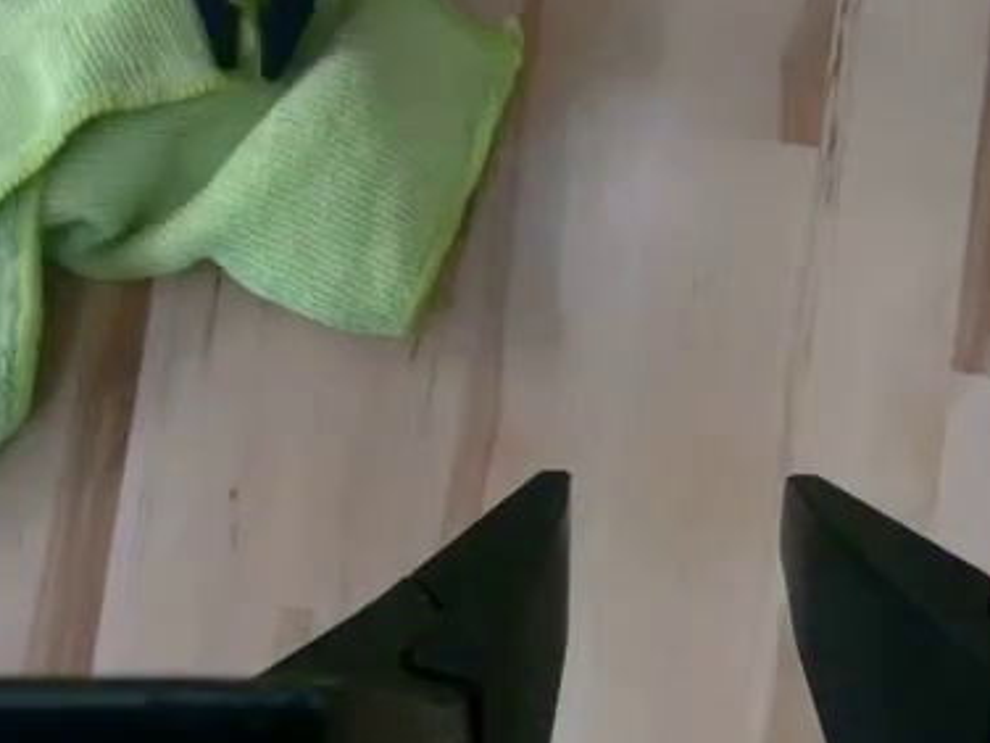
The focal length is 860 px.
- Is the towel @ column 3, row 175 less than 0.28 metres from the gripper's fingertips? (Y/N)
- Y.
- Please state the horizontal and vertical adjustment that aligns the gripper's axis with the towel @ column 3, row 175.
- Left by 0.169 metres, then up by 0.028 metres.
